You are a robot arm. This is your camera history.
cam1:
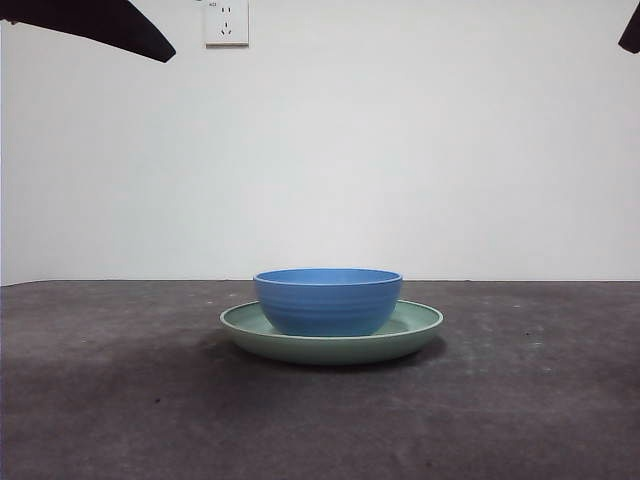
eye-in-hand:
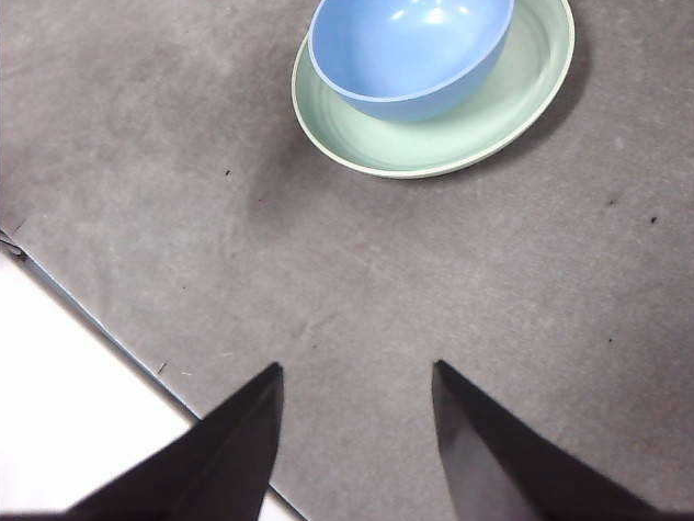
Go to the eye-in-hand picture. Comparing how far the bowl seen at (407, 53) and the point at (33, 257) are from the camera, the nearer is the bowl seen at (407, 53).
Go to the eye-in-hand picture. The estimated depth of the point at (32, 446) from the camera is 361 millimeters.
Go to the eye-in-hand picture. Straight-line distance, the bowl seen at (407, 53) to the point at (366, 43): 32 millimeters.
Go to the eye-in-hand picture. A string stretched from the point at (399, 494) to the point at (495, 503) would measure 213 millimeters.
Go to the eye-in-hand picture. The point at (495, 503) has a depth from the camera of 81 millimeters.
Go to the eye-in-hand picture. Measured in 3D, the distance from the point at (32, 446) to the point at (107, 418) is 66 millimeters.
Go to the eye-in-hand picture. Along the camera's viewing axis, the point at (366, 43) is 374 millimeters out.
